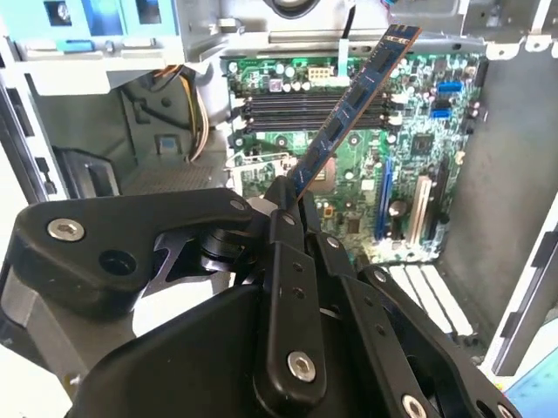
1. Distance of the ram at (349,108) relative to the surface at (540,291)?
Approximately 8.8 inches
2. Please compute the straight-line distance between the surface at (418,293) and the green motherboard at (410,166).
Approximately 5.7 inches
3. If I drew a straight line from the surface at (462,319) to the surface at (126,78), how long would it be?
Approximately 15.0 inches
